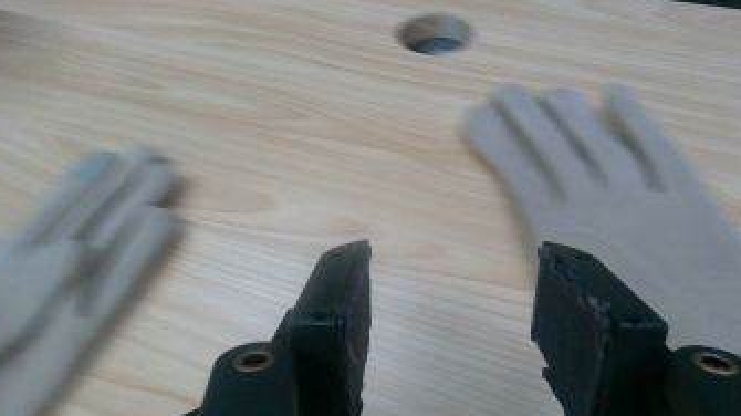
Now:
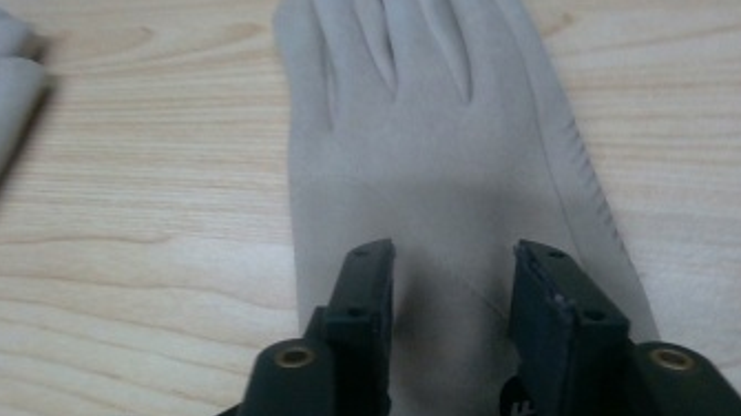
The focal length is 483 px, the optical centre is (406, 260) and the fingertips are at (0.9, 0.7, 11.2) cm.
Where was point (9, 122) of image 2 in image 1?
[140, 266]
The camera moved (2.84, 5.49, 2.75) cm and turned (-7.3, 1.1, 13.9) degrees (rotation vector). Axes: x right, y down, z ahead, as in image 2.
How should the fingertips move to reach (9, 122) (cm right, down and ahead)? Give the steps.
Match in image 1: (140, 266)
Lens distortion: small
Without the rotation = (140, 266) rotated by (7.3, -1.1, -13.9) degrees = (130, 270)
Parallax in y = 270 − 122 = 148 px
Pixels from centre = 270 − 260 = 10 px
Depth = (focal length × move down − pixels from centre × move ahead) ÷ parallax = (483 × 5.49 − 10 × 2.75) ÷ 148 = (2651.67 − 27.5) ÷ 148 = 2624.17 ÷ 148 = 17.7 cm
Right of the camera ≈ -14.7 cm
Down from the camera ≈ -5.1 cm
Offset = (right, down, depth) − fingertips = (-14.7, -5.1, 17.7) − (0.9, 0.7, 11.2) = (-15.6, -5.8, 6.5) cm
Between the fingers? no
